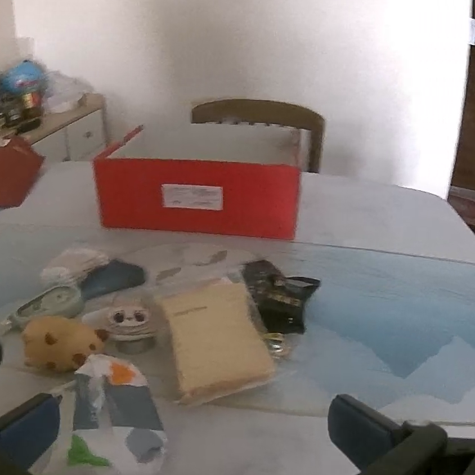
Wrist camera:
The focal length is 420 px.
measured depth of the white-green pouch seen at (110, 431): 26.1 centimeters.
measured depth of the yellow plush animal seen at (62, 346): 34.7 centimeters.
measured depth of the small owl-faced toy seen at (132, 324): 37.3 centimeters.
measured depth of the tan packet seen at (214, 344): 34.8 centimeters.
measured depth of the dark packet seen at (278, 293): 41.0 centimeters.
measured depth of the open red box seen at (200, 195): 54.2 centimeters.
